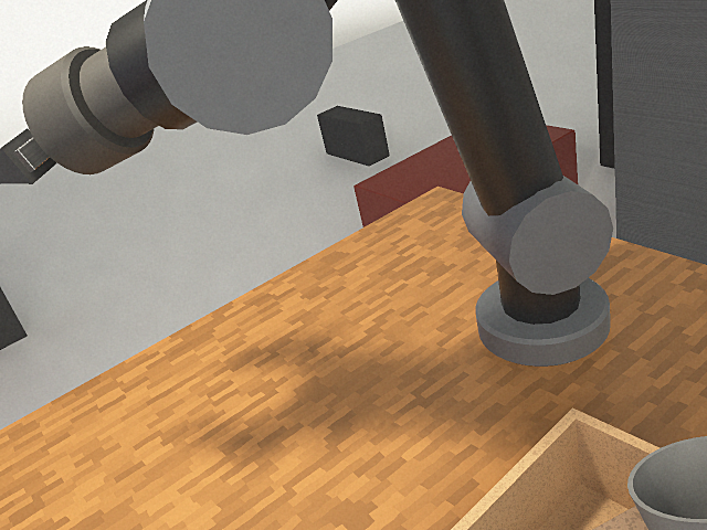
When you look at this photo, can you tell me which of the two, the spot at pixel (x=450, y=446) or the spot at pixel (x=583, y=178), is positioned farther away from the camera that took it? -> That's the spot at pixel (x=583, y=178).
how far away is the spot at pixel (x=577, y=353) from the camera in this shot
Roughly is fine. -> 69 centimeters from the camera.
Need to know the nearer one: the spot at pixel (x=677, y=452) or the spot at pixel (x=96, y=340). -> Closer: the spot at pixel (x=677, y=452)
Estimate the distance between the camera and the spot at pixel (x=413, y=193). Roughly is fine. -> Approximately 219 centimeters.
